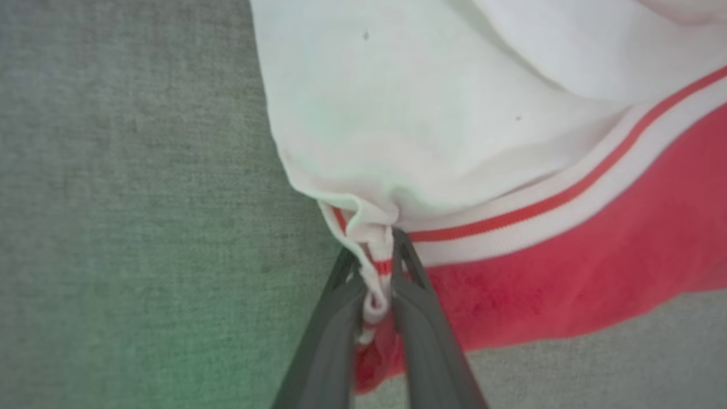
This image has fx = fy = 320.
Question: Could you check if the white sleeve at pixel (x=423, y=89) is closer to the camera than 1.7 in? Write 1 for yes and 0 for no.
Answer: 0

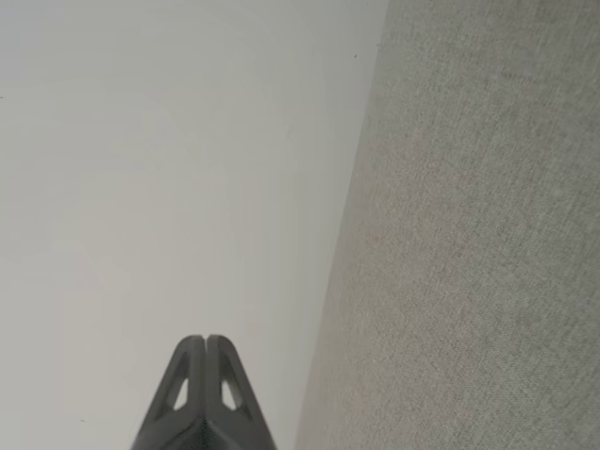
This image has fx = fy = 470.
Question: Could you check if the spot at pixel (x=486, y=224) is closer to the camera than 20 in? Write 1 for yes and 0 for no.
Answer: 1

